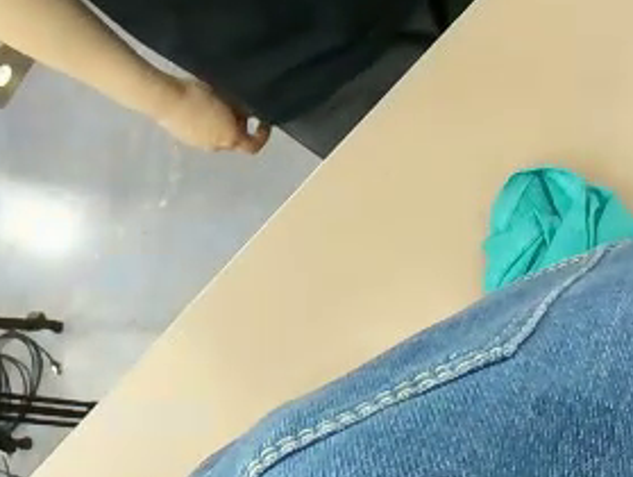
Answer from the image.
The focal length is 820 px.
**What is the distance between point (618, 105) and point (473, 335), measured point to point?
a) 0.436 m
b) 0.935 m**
a)

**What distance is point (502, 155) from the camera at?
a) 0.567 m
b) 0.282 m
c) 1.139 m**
a)

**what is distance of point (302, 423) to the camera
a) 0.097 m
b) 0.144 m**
b)

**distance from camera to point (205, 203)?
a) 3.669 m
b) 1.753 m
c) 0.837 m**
b)

